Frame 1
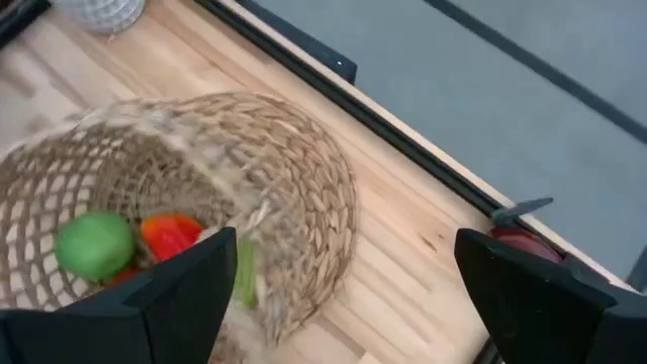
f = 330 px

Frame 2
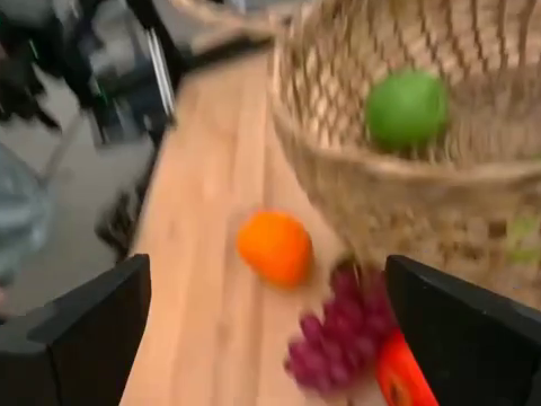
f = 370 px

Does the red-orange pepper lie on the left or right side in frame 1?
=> left
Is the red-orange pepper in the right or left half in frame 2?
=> right
